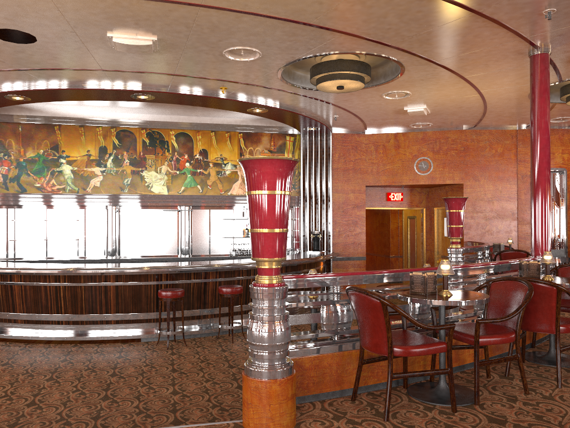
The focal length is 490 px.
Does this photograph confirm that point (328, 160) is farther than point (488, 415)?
Yes

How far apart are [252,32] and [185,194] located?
537 centimetres

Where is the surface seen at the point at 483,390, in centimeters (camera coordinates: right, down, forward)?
(147, 125, 364)

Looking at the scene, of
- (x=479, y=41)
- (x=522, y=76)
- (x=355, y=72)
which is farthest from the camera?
(x=522, y=76)

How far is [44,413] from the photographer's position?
4.26 meters

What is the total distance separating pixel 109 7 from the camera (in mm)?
4500

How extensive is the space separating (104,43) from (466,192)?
24.7 feet

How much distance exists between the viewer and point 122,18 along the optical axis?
4.73m

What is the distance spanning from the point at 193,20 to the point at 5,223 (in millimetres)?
6717

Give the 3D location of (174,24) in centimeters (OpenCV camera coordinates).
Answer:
(-109, -194, 489)

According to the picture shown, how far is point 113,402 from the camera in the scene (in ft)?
14.9

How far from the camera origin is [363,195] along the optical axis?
10588 millimetres

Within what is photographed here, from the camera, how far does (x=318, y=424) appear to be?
9.91ft

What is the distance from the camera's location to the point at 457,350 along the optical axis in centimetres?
410

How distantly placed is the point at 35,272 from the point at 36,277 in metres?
0.32

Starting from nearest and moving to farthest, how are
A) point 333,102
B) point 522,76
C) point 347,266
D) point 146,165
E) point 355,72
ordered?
point 355,72
point 522,76
point 333,102
point 146,165
point 347,266

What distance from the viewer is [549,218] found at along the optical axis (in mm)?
5569

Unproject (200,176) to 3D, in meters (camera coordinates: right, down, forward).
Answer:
(-1.72, -0.90, 10.07)

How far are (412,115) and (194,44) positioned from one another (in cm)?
459

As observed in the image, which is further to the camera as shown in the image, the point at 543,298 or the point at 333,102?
the point at 333,102

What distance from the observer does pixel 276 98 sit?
25.6 ft

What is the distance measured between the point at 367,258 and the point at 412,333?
1160 centimetres

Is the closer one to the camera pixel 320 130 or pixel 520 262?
pixel 520 262
